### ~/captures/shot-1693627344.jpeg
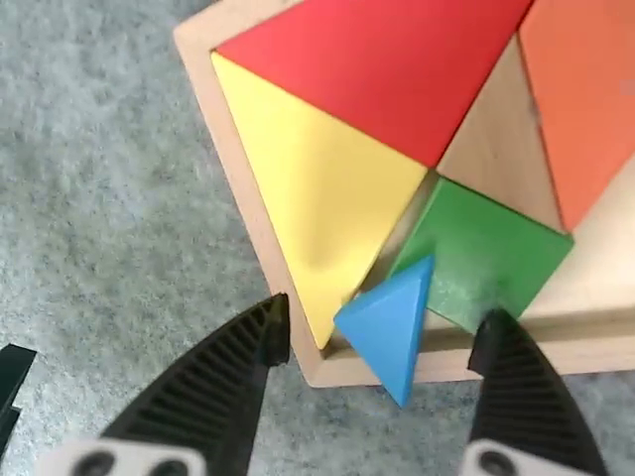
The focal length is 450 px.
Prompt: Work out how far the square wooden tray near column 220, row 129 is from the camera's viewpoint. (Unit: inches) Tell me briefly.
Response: 5.5 in, roughly.

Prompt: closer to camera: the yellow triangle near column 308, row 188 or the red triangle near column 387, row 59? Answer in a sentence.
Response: The red triangle sits closer.

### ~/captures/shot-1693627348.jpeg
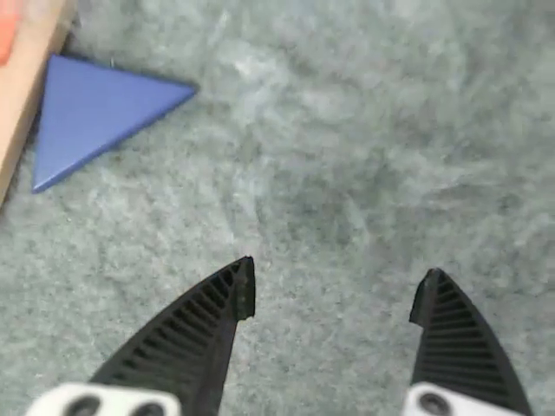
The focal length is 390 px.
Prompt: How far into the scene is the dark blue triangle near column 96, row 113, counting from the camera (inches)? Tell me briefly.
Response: Roughly 5.2 in.

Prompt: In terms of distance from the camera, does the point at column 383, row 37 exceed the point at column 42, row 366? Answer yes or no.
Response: no

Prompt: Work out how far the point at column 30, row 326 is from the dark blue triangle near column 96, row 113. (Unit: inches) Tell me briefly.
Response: ~3.6 in

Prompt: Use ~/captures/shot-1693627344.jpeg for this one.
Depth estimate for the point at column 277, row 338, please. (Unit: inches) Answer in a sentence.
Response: It's 4.6 in away.

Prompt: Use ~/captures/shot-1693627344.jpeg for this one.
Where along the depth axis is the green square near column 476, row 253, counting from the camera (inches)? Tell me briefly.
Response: Maybe 4.8 in.

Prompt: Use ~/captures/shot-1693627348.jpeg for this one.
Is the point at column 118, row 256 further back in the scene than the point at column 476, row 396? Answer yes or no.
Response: yes

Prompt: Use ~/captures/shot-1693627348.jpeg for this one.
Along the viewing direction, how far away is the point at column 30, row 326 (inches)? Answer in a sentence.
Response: I'd say 6.2 in.

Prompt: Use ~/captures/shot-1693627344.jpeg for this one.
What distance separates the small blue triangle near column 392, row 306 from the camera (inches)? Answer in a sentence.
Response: The small blue triangle near column 392, row 306 sits about 5.1 in away.

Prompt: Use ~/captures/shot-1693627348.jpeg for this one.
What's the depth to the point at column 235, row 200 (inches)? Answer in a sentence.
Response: The point at column 235, row 200 sits about 5.8 in away.

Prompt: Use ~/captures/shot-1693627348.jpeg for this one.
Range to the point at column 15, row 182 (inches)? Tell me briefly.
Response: 5.7 in, roughly.

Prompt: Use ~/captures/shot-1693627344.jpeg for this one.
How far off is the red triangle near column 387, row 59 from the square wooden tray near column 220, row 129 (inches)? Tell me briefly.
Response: Approximately 2.2 in.

